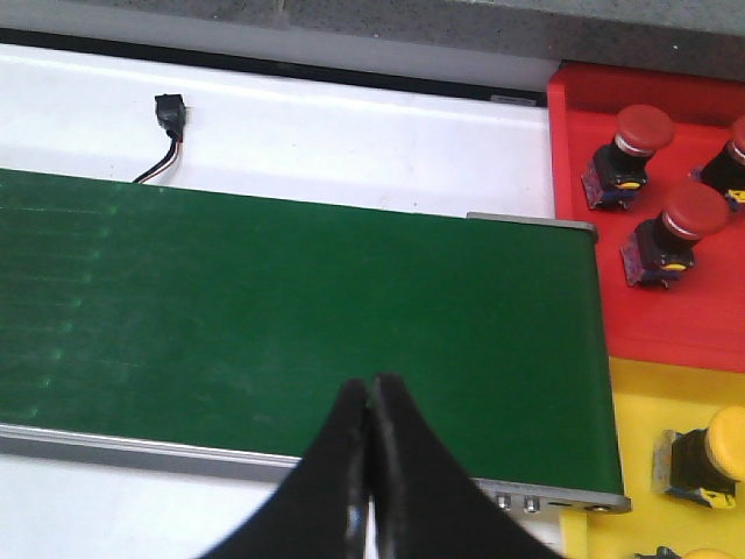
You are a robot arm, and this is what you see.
Operator: Suppose the planner flips the frame vertically. Which side, left or right, holds the red tray at (692, 323)?
Robot: Right
Operator: To nudge the red button at (645, 127) with the gripper, which way should the gripper head, left or right, from the camera's view?
Robot: Right
